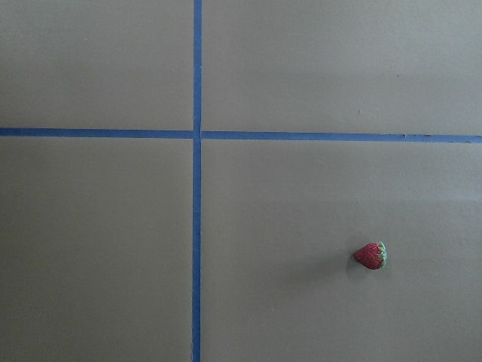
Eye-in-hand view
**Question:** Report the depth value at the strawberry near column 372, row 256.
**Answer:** 41.2 cm.

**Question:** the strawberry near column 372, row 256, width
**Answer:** 3.6 cm.

